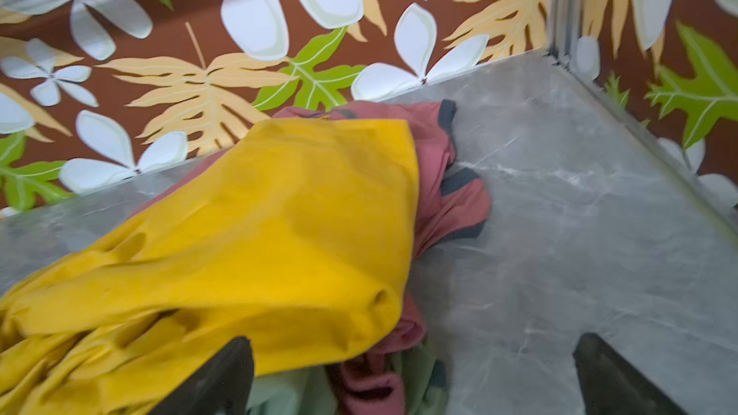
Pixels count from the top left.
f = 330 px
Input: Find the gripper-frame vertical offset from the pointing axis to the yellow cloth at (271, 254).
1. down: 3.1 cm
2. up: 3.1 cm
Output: 1
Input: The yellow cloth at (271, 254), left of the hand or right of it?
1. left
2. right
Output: 1
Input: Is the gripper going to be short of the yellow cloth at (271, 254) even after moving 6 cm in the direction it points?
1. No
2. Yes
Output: 2
